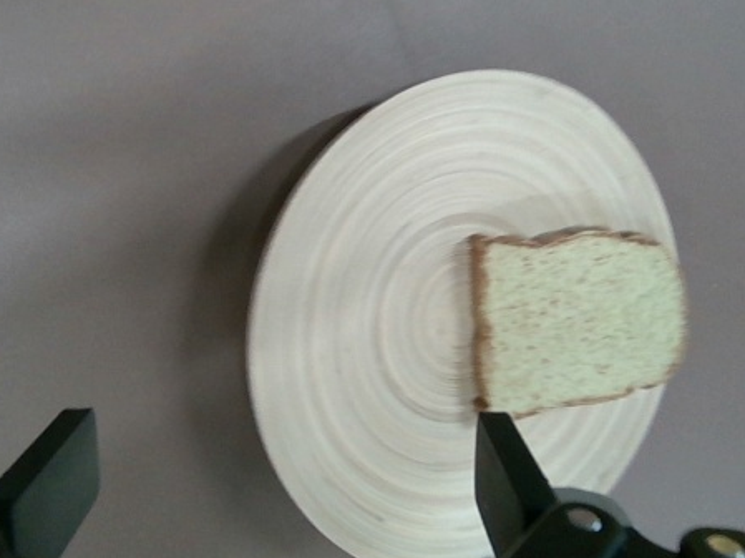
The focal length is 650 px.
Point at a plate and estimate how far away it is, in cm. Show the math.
Location: (360, 323)
Edge pixels: (305, 514), (567, 87)
Size in the image = √((567 − 305)² + (514 − 87)²) = 501 px
Actual size ≈ 28.8 cm
Distance from the camera = focal length × actual size ÷ size in the image = 650 × 28.8 ÷ 501 = 37.4 cm
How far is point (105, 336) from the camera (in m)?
0.333
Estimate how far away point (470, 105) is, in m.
0.374
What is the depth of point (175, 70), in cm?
34.1
